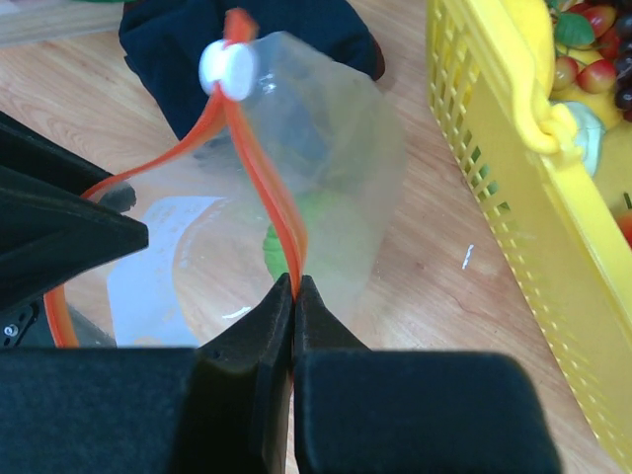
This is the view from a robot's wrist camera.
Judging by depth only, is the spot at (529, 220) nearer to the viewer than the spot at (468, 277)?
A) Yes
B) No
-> A
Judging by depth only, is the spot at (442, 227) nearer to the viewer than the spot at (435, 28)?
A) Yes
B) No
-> B
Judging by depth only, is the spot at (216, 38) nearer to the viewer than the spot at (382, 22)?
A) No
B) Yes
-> B
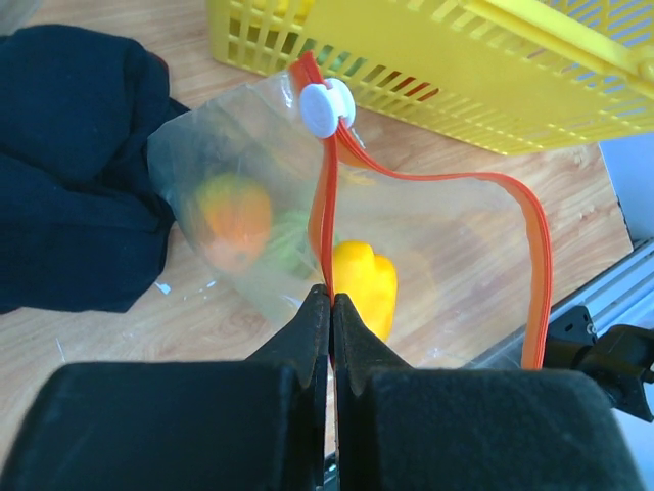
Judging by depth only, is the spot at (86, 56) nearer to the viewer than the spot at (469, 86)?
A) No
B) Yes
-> B
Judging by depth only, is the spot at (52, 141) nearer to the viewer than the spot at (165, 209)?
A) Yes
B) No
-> A
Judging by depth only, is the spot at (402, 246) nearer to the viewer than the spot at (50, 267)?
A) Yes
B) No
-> B
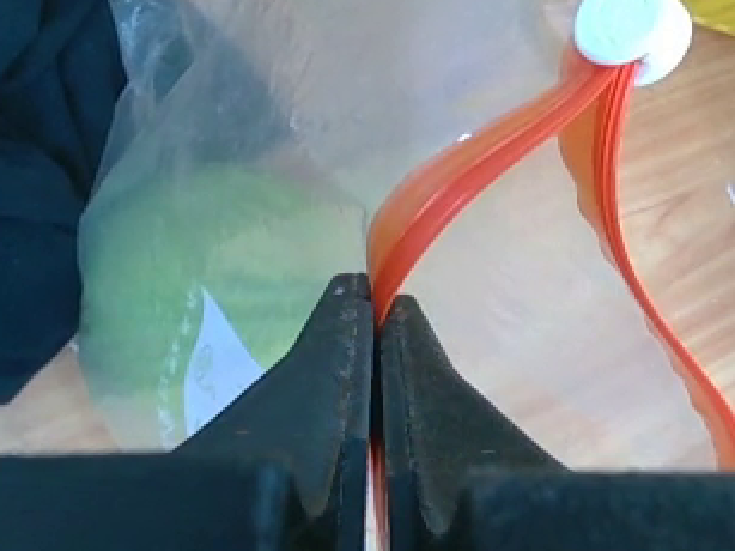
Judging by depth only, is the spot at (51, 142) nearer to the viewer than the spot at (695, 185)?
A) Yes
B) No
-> A
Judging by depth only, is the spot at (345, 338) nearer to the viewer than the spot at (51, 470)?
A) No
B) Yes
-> A
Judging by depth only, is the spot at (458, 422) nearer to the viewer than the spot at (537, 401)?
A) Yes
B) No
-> A
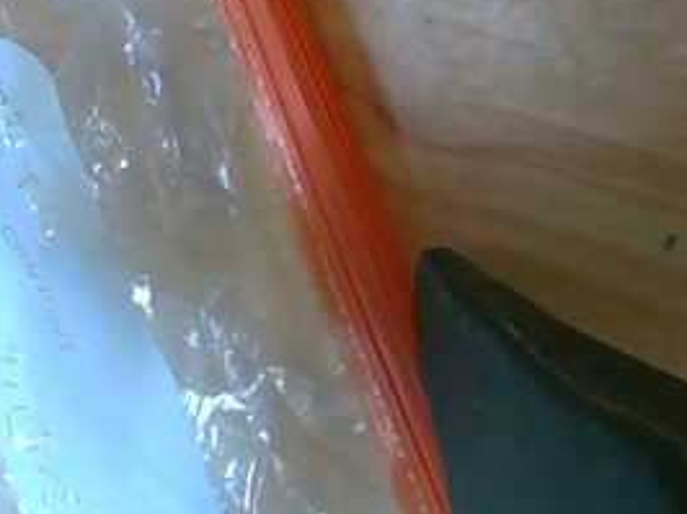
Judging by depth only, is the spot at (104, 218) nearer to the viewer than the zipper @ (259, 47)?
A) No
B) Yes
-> A
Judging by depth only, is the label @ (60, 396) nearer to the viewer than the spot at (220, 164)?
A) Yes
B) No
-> B
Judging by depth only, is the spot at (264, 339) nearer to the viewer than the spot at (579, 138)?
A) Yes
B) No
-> B
